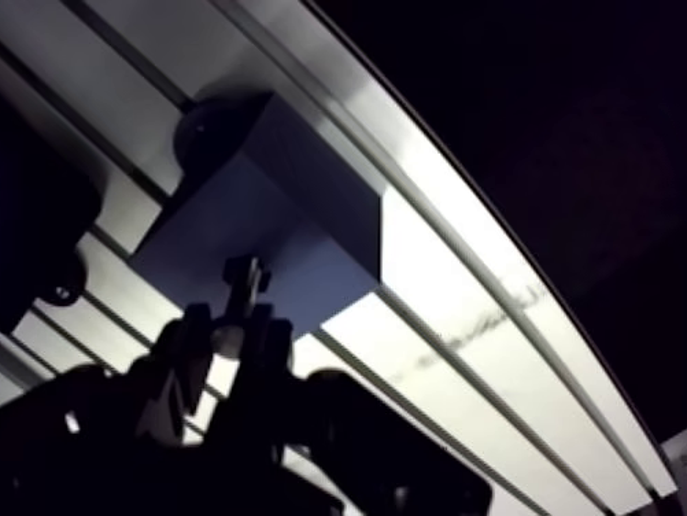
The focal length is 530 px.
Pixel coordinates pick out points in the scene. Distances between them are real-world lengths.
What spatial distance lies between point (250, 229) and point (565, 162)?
3.737ft

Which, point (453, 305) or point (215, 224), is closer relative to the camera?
point (215, 224)

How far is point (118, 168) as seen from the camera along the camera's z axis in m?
0.26

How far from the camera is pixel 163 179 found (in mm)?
260

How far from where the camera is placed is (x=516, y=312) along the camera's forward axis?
0.30 m

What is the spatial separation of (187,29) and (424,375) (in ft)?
0.80

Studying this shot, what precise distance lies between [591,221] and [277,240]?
1242 mm

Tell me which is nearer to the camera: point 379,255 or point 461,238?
point 379,255

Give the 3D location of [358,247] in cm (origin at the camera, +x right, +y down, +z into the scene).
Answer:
(0.6, -0.4, 20.3)

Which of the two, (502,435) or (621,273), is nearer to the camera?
(502,435)

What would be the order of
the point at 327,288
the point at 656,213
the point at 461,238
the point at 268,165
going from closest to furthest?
the point at 268,165
the point at 327,288
the point at 461,238
the point at 656,213

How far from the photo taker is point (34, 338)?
1.117ft

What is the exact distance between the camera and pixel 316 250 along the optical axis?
0.19m

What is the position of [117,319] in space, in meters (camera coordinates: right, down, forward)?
(-0.150, 0.040, 0.325)

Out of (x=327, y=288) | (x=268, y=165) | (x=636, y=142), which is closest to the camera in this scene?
(x=268, y=165)

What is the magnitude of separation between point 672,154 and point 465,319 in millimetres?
1144

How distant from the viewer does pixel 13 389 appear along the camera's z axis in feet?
1.18

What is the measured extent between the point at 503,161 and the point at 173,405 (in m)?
1.15

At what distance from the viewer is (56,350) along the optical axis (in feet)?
1.13

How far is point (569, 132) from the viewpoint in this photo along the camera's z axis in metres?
1.11

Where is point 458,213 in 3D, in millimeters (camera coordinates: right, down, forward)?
(58, -22, 260)

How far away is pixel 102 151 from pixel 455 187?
0.18 metres

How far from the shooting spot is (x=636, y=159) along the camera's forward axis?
1.13 metres
